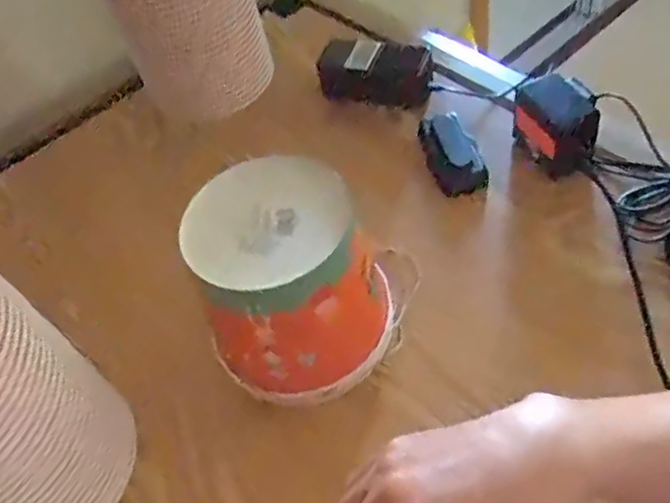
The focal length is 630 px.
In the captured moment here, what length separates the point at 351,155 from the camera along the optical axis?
2.888ft

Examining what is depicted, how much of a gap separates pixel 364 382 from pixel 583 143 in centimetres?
31.0

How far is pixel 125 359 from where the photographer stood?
0.922 m

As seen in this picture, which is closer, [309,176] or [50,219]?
[309,176]

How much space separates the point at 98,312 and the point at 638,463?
0.763 meters

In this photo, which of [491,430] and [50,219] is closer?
[491,430]

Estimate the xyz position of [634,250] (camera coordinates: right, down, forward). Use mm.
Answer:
(266, -1, 554)

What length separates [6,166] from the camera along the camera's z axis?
78.2 cm

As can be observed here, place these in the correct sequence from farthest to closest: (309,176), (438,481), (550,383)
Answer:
(550,383)
(309,176)
(438,481)

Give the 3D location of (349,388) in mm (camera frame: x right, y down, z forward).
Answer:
(13, 116, 527)

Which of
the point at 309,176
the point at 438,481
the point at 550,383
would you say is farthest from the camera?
the point at 550,383

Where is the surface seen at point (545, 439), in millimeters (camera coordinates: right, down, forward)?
(102, 92, 305)

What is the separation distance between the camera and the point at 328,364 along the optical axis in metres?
0.546

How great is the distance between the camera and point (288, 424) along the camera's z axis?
521 millimetres

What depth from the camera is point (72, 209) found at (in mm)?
847

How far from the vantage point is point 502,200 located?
24.91 inches

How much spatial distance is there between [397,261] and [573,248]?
0.166 m

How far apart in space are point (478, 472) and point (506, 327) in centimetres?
28.7

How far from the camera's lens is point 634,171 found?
583 millimetres

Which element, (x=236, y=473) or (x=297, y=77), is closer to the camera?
(x=236, y=473)

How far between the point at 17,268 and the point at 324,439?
530 mm

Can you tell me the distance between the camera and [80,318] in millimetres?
889
